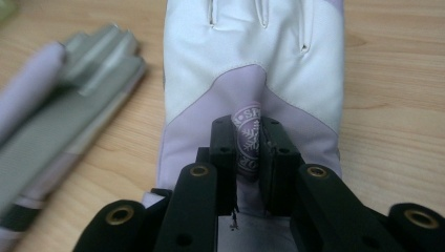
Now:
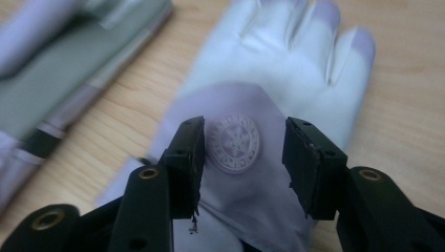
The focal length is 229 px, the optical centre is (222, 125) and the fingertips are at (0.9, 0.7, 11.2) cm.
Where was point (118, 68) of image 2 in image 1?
[96, 132]
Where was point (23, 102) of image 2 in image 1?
[2, 178]
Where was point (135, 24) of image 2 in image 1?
[111, 89]
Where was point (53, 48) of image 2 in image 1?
[34, 121]
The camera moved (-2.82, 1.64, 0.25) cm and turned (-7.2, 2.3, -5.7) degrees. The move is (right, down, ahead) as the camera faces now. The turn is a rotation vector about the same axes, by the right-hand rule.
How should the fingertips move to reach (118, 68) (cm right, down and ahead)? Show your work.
In image 1: (96, 132)
Lens distortion: small
Without the rotation = (96, 132) rotated by (7.2, -2.3, 5.7) degrees = (84, 90)
Disparity in x = 84 - 118 = -34 px
Pixels from centre = 84 - 222 = -138 px
Depth = (focal length * move right - pixels from centre * move ahead) / disparity = (229 * (-2.82) - (-138) * 0.25) / (-34) = (-645.78 - (-34.5)) / (-34) = -611.28 / (-34) = 18.0 cm
Right of the camera = (x - centre x) * depth / focal length = (118 - 222) * 18.0 / 229 = -8.2 cm
Down from the camera = (y - centre y) * depth / focal length = (68 - 125) * 18.0 / 229 = -4.5 cm
From the fingertips = (right, down, depth) - fingertips = (-8.2, -4.5, 18.0) - (0.9, 0.7, 11.2) = (-9.1, -5.2, 6.8) cm
Would the fingertips close on that exact spot? no
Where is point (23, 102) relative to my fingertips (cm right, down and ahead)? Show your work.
In image 1: (2, 178)
Lens distortion: small
Without the rotation = (2, 178) rotated by (7.2, -2.3, 5.7) degrees = (-16, 127)
Disparity in x = -16 - 23 = -39 px
Pixels from centre = -16 - 222 = -238 px
Depth = (focal length * move right - pixels from centre * move ahead) / disparity = (229 * (-2.82) - (-238) * 0.25) / (-39) = (-645.78 - (-59.5)) / (-39) = -586.28 / (-39) = 15.0 cm
Right of the camera ~ -13.2 cm
Down from the camera ~ -1.5 cm
From the fingertips = (right, down, depth) - fingertips = (-13.2, -1.5, 15.0) - (0.9, 0.7, 11.2) = (-14.1, -2.2, 3.8) cm
Would the fingertips close on that exact spot? no
